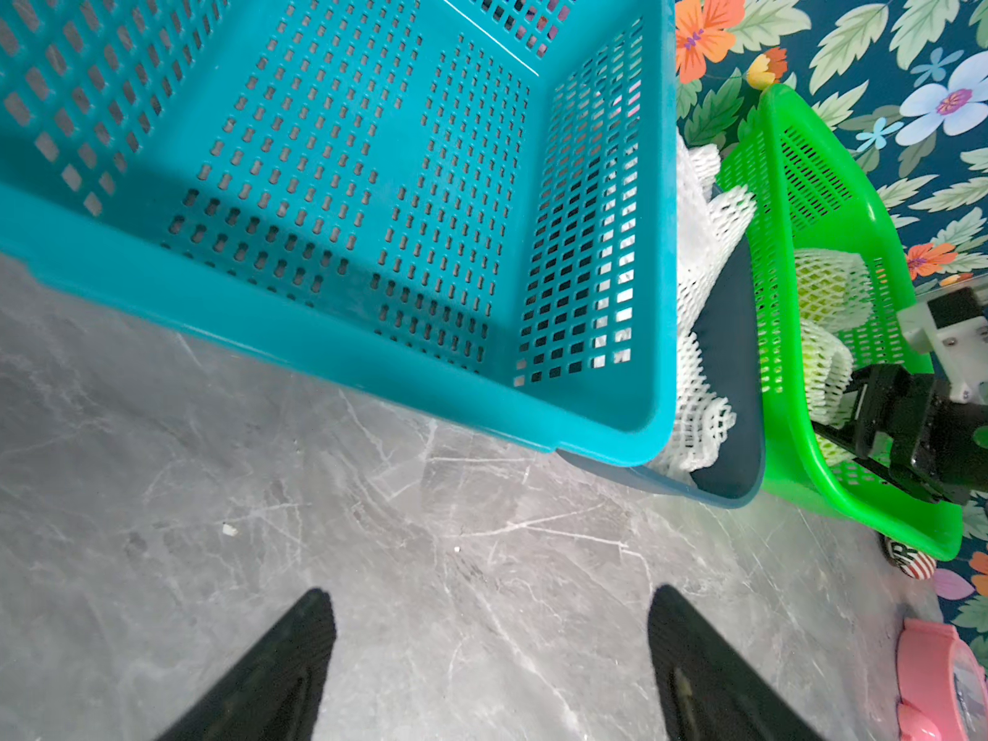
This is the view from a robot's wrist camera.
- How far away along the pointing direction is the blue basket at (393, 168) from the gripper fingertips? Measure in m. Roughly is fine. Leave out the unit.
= 0.22
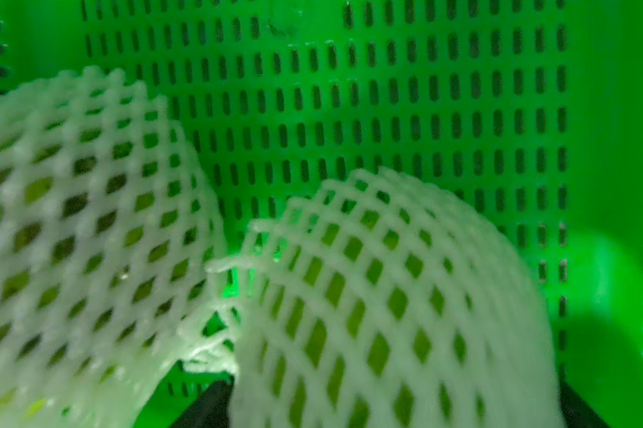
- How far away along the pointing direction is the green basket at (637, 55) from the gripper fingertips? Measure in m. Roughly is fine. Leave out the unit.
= 0.05
